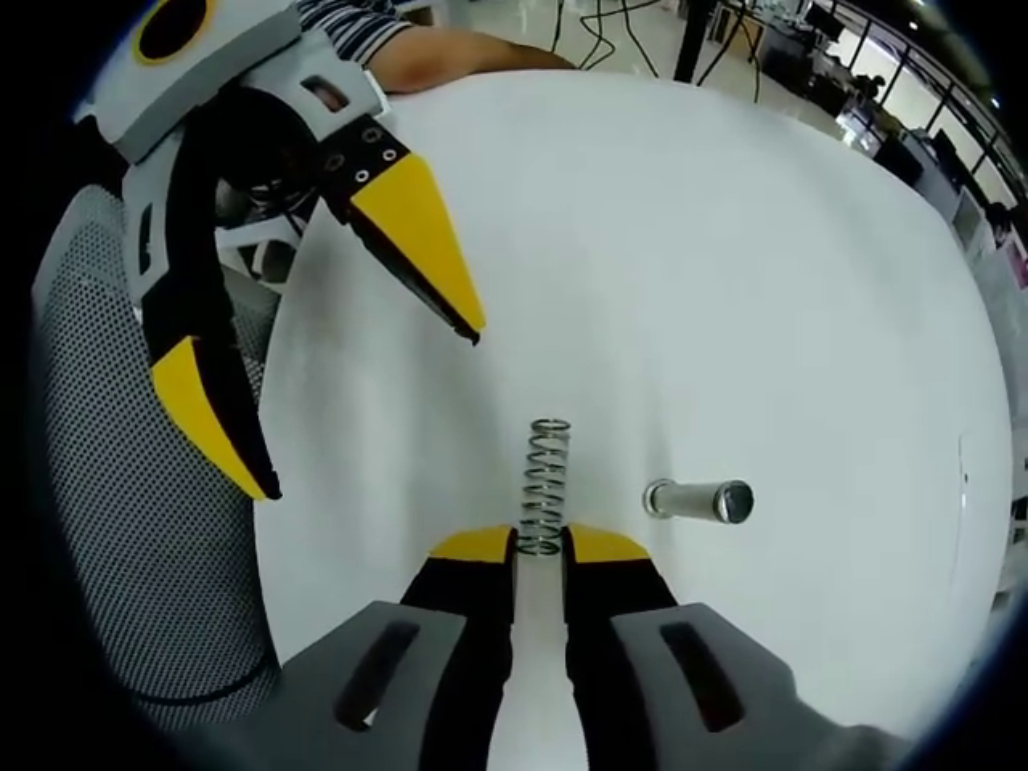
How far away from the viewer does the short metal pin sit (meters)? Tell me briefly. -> It's roughly 0.08 m from the lens.
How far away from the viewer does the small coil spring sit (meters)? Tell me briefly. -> It's roughly 0.12 m from the lens.
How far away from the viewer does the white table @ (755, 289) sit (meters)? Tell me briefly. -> It's roughly 0.15 m from the lens.
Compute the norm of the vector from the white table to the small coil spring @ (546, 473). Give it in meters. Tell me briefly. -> That's roughly 0.15 m.
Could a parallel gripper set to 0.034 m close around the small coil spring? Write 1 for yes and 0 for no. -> 1
